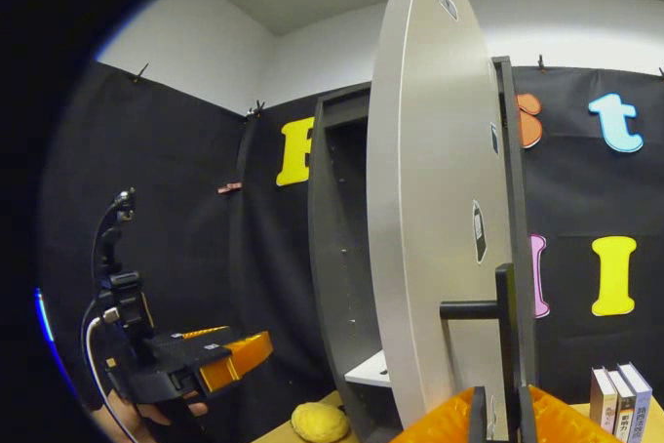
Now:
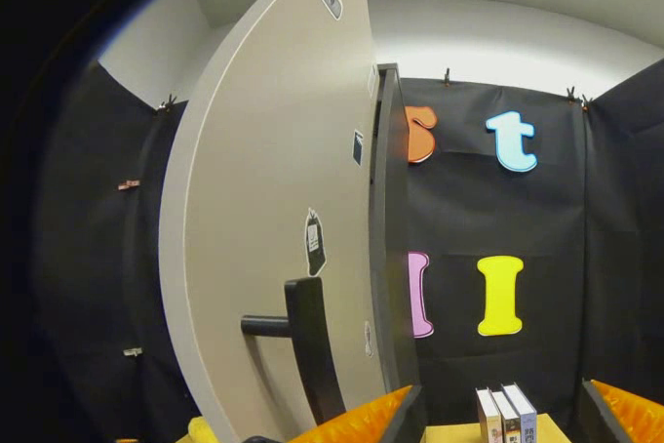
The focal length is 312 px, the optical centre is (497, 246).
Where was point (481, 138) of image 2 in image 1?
[585, 121]
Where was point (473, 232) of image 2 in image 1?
[586, 214]
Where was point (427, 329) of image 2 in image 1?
[544, 309]
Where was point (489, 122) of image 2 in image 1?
[592, 105]
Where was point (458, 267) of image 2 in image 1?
[574, 249]
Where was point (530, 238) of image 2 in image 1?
[642, 218]
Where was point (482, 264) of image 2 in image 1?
[596, 245]
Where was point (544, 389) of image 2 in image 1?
[655, 369]
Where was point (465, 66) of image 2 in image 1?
[555, 52]
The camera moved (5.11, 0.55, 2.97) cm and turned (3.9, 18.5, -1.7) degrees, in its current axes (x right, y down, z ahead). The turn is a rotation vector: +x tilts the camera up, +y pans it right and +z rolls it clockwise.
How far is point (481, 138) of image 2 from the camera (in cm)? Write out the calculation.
Same point in image 1: (585, 121)
Lens distortion: too large to triangulate
Depth ≈ 107.7 cm
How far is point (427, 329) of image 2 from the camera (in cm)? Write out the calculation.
Same point in image 1: (544, 309)
Lens distortion: too large to triangulate
Depth ≈ 96.6 cm
